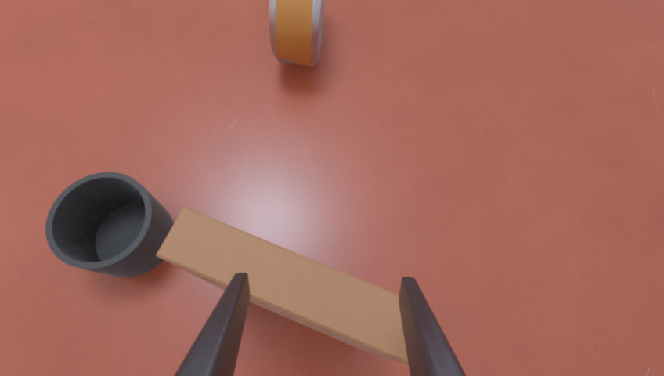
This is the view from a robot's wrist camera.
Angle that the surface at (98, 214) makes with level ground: 87°
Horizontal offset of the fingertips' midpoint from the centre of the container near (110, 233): 137 mm
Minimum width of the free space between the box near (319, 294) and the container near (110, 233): 48 mm
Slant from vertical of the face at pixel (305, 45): 8°
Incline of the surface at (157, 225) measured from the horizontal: 89°
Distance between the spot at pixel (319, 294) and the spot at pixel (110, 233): 199 mm
